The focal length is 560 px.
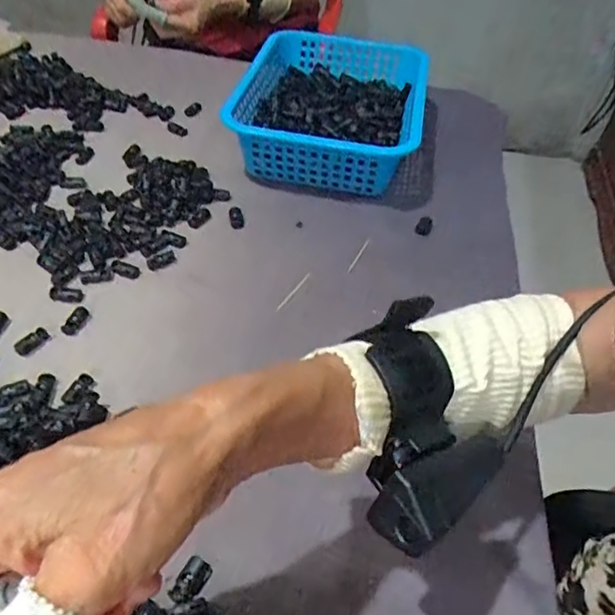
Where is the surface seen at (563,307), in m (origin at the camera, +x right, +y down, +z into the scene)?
(0.137, 0.000, 0.298)

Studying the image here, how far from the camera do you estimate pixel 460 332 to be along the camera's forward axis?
0.277 metres

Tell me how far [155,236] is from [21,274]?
0.428 ft

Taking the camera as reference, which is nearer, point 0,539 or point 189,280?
point 0,539

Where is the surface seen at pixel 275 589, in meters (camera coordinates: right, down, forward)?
(-0.020, 0.175, 0.347)

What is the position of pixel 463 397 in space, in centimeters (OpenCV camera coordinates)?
(7.3, 4.2, 26.4)

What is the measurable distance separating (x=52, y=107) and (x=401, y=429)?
0.707 metres

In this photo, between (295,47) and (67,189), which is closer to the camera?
(67,189)

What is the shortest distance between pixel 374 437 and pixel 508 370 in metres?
0.092

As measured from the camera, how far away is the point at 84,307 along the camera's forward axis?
1.646 ft

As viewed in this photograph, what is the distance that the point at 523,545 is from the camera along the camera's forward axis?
379mm

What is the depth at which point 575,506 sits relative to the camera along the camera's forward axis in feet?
1.501

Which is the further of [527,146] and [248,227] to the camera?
[527,146]

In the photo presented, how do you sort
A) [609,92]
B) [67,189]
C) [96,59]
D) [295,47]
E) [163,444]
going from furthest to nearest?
[609,92] > [96,59] > [295,47] > [67,189] > [163,444]

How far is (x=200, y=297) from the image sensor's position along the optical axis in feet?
1.770

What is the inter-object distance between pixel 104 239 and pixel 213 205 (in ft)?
0.400

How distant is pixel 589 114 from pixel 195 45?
124.3 centimetres

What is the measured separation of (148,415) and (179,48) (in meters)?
0.883

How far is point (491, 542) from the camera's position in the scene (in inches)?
15.01

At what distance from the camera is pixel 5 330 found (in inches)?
18.78

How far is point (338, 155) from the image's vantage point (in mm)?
605

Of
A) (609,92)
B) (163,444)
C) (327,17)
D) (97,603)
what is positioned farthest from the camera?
(609,92)

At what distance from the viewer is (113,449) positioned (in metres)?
0.179
